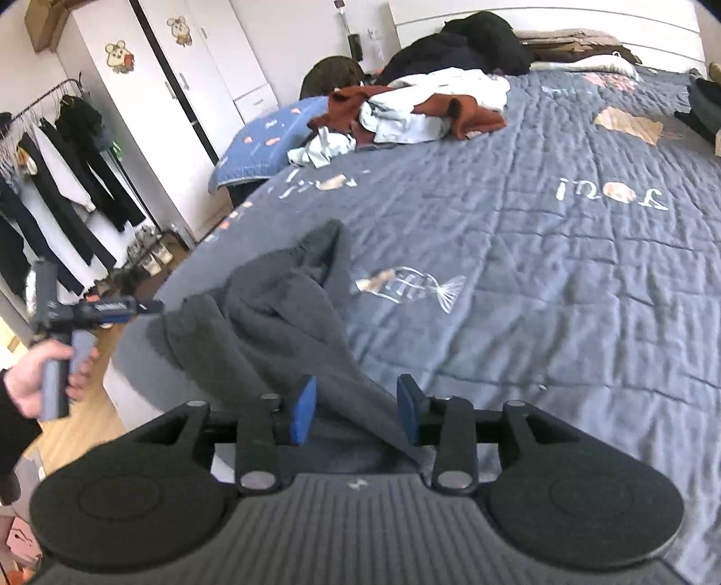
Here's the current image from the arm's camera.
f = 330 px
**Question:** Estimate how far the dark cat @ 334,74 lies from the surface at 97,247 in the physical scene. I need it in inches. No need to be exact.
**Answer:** 61 inches.

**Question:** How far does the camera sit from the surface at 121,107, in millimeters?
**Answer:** 1212 millimeters.

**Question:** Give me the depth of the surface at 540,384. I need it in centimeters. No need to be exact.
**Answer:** 25 centimeters.

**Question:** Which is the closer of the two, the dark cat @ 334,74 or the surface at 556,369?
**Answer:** The surface at 556,369.

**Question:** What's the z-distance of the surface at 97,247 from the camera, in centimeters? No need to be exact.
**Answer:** 140 centimeters.

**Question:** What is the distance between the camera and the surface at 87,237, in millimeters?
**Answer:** 1335 millimeters.

